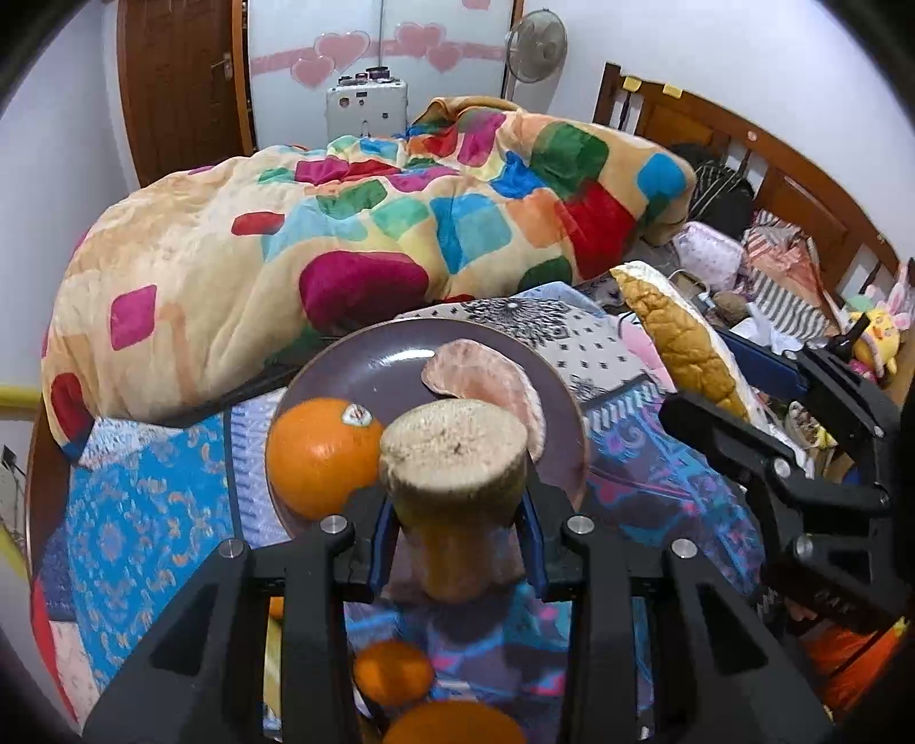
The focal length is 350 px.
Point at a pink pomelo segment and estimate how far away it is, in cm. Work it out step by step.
Pixel: (492, 378)
Endpoints: (436, 351), (546, 425)
Apparent size = sqrt((546 - 436)^2 + (425 - 351)^2) = 133 px
Physical size ≈ 8.9 cm
Distance from the camera = focal length * physical size / apparent size = 350 * 8.9 / 133 = 23.4 cm
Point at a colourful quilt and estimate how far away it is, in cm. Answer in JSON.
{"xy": [355, 229], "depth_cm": 44.0}
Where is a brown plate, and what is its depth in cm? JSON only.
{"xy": [378, 361], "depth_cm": 24.9}
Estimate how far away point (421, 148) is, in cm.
81.5
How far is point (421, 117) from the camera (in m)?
0.885
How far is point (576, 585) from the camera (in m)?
0.062
